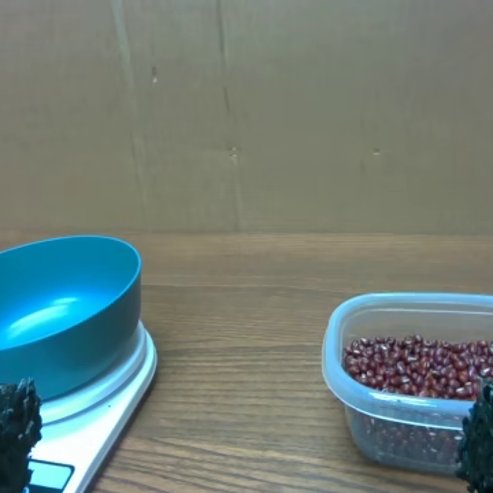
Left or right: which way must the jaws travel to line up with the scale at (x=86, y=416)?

Easy: left.

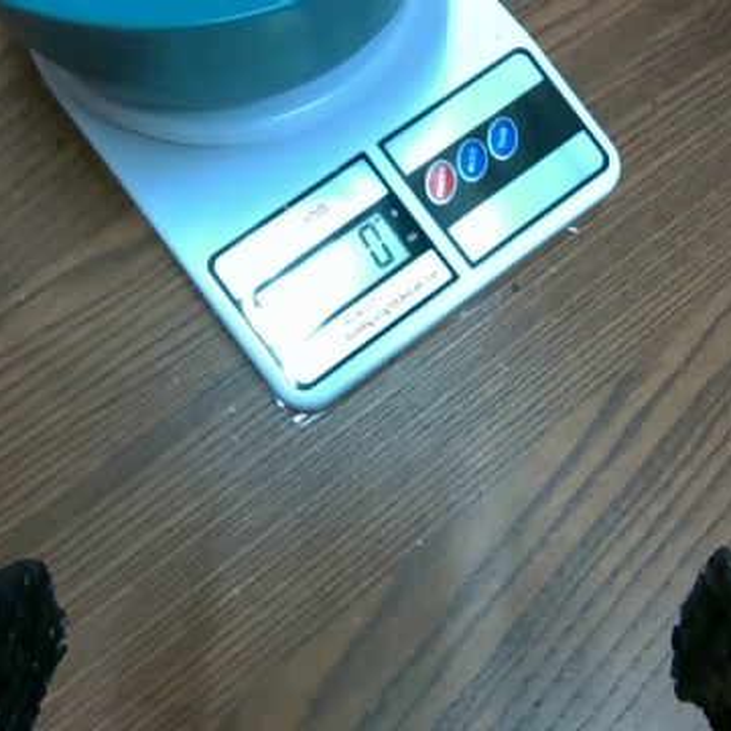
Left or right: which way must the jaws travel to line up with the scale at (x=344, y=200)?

Easy: left.

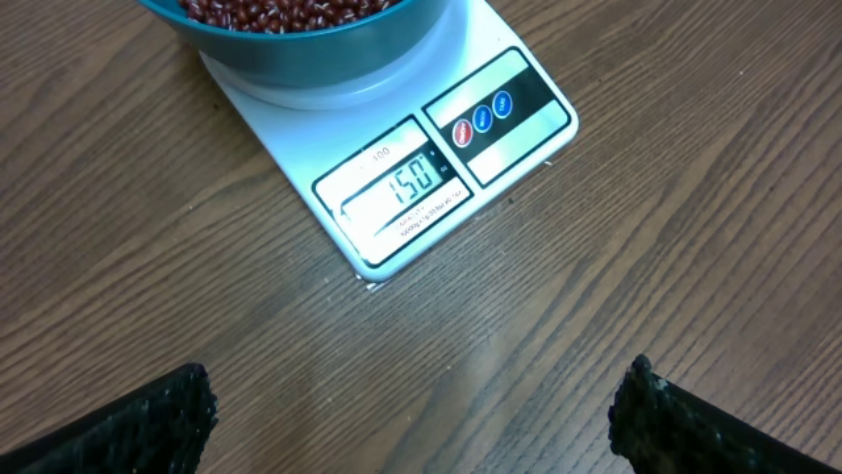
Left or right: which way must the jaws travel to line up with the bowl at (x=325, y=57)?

Easy: left.

